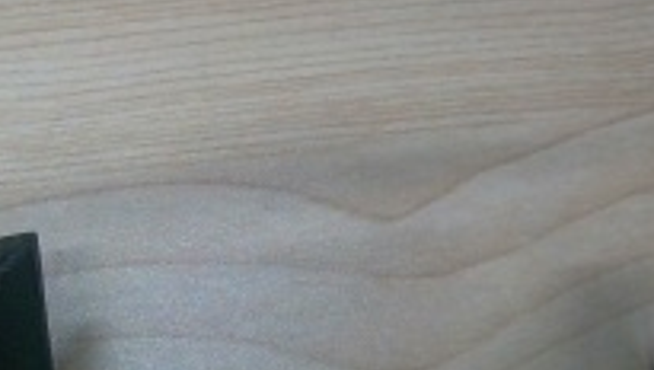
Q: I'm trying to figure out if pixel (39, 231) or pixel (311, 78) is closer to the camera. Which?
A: Pixel (39, 231)
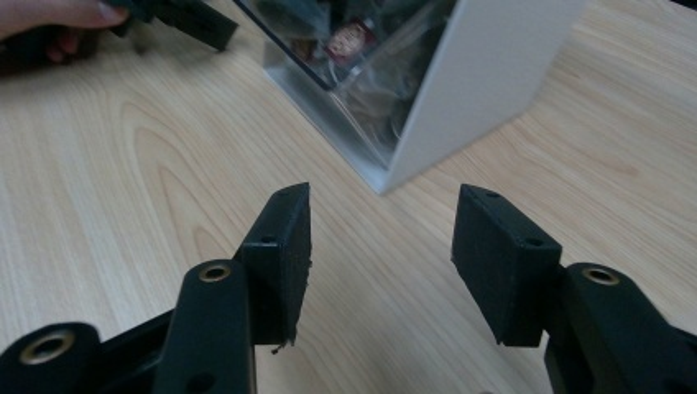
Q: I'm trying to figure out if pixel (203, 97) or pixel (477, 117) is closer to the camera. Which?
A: Pixel (477, 117)
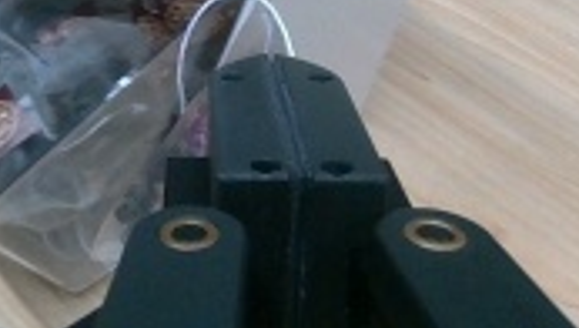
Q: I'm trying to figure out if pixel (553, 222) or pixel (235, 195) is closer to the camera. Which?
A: Pixel (235, 195)
